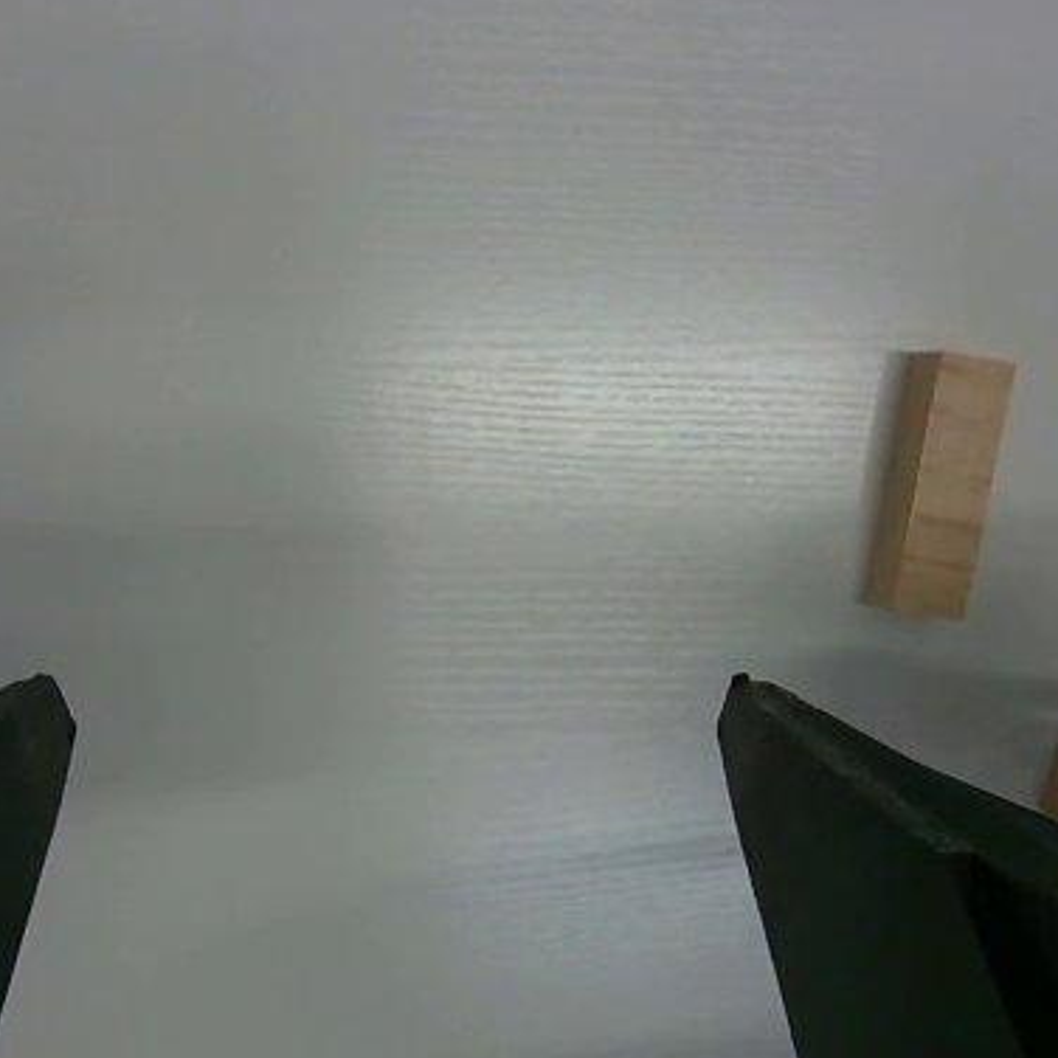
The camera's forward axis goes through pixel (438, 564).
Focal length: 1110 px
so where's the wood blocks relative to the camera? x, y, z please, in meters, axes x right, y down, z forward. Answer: (0.142, -0.024, 0.313)
